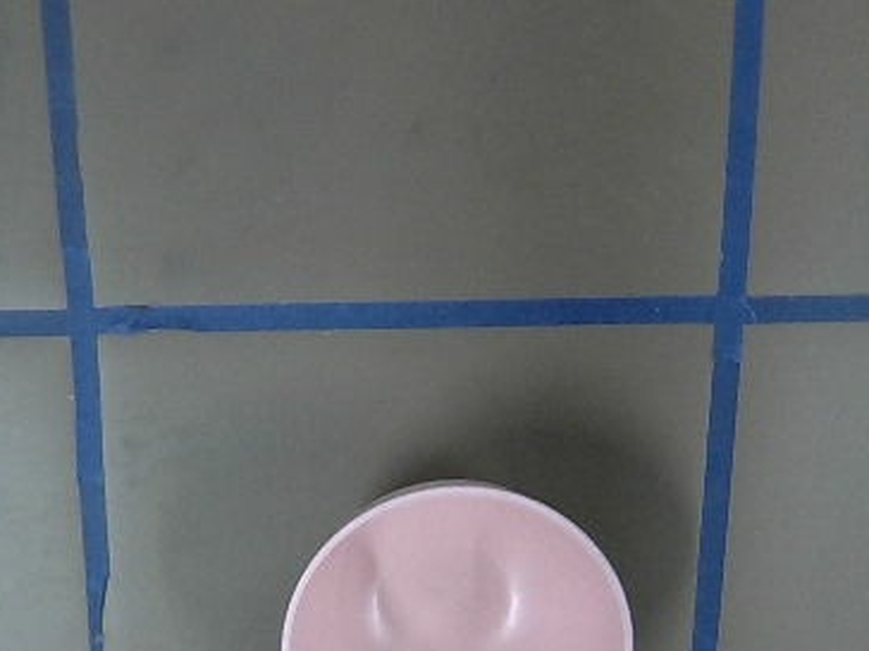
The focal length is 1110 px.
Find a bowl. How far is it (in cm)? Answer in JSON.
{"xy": [461, 625], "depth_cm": 42.6}
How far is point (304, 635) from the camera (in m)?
0.39
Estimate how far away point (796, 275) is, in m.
0.39
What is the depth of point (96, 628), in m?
0.44
